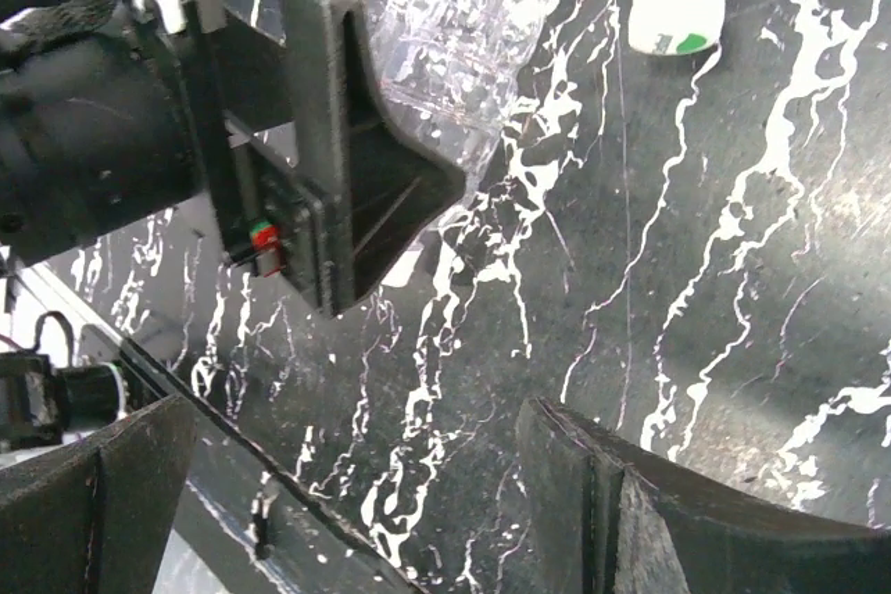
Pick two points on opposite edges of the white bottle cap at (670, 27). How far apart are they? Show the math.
Actual size: about 3.3 cm
Edge pixels: (628, 27), (720, 27)
Size in the image = 720 - 628 = 92 px
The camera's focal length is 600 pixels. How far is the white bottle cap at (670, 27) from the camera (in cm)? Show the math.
Distance = focal length * actual size / size in the image = 600 * 3.3 / 92 = 21.5 cm
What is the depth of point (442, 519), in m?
0.331
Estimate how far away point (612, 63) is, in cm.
27.3
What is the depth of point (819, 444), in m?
0.228
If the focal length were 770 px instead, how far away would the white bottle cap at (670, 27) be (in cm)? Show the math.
Distance = focal length * actual size / size in the image = 770 * 3.3 / 92 = 27.6 cm
